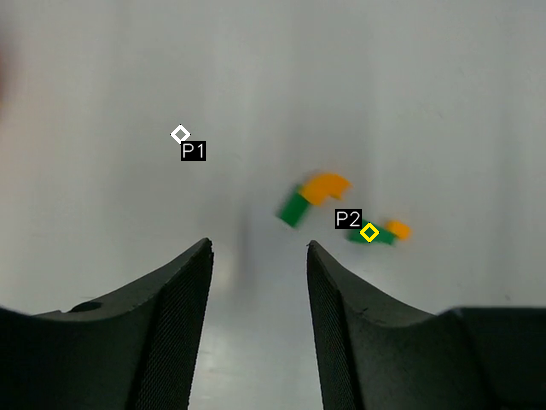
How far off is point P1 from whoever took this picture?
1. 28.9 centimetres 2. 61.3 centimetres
1. 28.9 centimetres
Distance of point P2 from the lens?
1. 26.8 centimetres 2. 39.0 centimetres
1. 26.8 centimetres
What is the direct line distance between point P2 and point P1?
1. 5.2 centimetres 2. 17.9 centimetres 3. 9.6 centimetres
2. 17.9 centimetres
